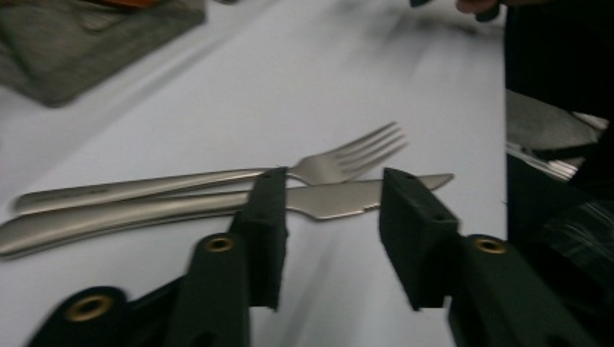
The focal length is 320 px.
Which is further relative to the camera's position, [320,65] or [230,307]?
[320,65]

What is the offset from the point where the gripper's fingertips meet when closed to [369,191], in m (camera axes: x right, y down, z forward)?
(0.026, 0.002, 0.063)

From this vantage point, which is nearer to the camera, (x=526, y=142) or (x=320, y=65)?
(x=320, y=65)

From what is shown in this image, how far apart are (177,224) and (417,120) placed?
177 mm

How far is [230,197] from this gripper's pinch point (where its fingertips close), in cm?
6.5

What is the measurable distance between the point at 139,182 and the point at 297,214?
0.266 feet

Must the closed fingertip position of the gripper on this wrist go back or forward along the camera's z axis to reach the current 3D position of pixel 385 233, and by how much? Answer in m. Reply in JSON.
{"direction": "back", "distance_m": 0.017}

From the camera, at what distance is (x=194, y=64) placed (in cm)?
23.5

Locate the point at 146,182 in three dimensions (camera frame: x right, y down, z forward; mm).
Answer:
(-81, 5, 158)

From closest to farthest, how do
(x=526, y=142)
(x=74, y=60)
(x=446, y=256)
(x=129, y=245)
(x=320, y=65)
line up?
(x=446, y=256) → (x=129, y=245) → (x=74, y=60) → (x=320, y=65) → (x=526, y=142)

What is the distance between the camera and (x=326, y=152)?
19.5cm

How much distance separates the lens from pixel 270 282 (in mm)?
76

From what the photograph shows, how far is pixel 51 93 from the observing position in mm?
175

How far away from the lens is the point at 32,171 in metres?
0.16

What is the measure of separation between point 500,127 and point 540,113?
143.7 centimetres

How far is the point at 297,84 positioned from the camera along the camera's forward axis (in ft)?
0.78

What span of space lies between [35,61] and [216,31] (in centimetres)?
13.9

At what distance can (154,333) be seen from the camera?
6.0 cm

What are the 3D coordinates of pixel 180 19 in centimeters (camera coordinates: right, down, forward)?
(-9.7, -11.9, 23.9)

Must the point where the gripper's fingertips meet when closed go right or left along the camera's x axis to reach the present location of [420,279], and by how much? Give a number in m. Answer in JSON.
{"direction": "right", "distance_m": 0.018}

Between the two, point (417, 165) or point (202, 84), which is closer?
point (417, 165)

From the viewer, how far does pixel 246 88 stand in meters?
0.23

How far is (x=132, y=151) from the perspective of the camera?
174 millimetres

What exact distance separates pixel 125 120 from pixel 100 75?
0.120 ft

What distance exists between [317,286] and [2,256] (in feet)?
0.42

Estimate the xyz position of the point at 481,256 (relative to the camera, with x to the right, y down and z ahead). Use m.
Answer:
(0.036, 0.017, 0.064)

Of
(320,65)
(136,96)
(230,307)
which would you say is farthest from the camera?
(320,65)
